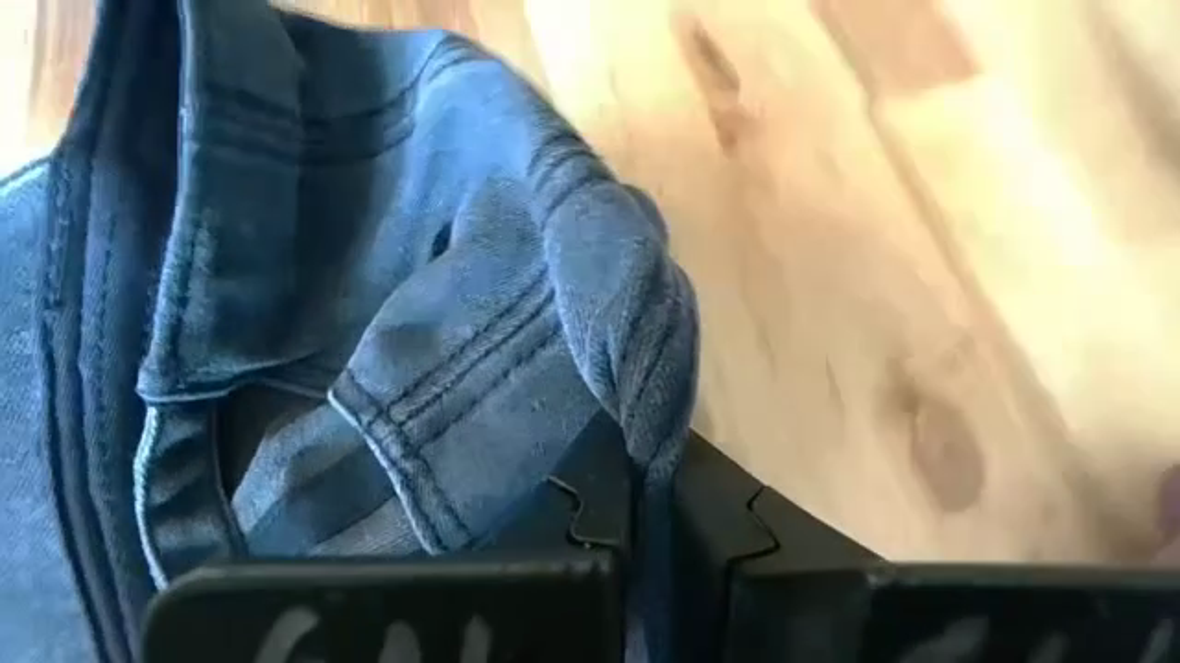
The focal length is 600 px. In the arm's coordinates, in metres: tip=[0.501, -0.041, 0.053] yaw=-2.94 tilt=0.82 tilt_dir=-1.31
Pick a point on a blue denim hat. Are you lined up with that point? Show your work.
Blue denim hat: pixel (461, 350)
Where the gripper would land if lowered vertically: (649, 440)
Offset right in the picture ≈ -0.039 m
Offset up in the picture ≈ 0.021 m
Picture right, in the arm's axes = (cos(yaw), sin(yaw)) = (cos(-2.94), sin(-2.94)) = (-0.980, -0.200)
Picture up, in the arm's axes = (-sin(yaw), cos(yaw)) = (0.200, -0.980)
Move = offset right · picture right + offset up · picture up = -0.039 · (-0.980, -0.200) + 0.021 · (0.200, -0.980) = (0.042, -0.013) m
New position = tip + move = (0.501, -0.041) + (0.042, -0.013) = (0.543, -0.054) m
Length of the move = √(0.042² + (-0.013)²) = 0.044 m
Lined up (within 0.02 m)? 0.044 ≥ 0.02, so no
